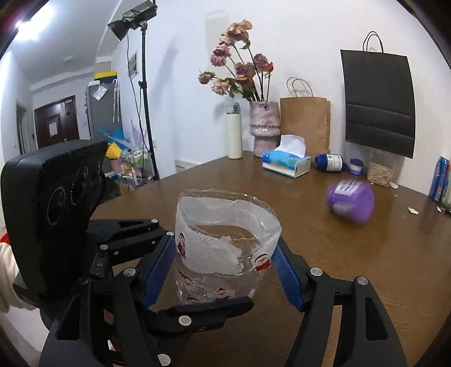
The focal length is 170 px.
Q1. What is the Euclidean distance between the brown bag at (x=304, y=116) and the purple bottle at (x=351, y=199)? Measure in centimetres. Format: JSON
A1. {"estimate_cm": 46.0}

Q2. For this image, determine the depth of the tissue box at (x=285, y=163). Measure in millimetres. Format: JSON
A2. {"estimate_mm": 500}

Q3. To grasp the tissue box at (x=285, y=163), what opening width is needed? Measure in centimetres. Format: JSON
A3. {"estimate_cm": 7.0}

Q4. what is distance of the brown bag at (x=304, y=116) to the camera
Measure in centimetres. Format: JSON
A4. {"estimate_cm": 56.9}

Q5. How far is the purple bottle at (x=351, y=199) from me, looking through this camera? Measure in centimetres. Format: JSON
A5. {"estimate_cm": 23.6}

